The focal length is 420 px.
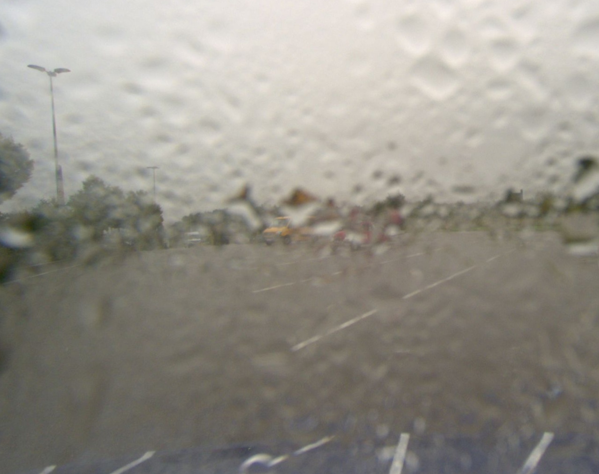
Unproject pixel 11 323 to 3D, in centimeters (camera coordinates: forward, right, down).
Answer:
(925, -487, 152)

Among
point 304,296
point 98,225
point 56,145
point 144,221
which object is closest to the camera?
point 304,296

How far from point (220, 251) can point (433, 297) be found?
2059 centimetres

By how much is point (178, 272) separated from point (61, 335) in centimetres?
833

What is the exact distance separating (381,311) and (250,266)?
32.4ft

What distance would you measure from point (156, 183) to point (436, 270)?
1996 inches

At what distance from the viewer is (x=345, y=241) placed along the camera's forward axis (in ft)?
71.9

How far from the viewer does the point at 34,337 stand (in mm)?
8027

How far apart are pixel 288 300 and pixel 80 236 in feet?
70.0

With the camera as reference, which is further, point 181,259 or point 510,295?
point 181,259

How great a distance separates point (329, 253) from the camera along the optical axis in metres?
21.0

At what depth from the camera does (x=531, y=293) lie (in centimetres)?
800

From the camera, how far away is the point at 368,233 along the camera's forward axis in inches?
911

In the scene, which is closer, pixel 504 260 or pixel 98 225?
pixel 504 260

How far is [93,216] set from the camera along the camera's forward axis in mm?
29901

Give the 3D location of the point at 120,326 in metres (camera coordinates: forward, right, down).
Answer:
(8.26, -2.81, 1.48)

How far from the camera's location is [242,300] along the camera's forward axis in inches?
382

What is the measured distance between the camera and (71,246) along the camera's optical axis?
2649cm

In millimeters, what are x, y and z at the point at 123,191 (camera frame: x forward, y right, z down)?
(40050, -13588, -3826)

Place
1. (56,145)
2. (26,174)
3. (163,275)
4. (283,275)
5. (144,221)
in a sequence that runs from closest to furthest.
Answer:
(283,275), (163,275), (26,174), (56,145), (144,221)

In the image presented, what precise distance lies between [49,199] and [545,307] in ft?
93.2

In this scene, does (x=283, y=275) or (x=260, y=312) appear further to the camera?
(x=283, y=275)

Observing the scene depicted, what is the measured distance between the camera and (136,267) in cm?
1901
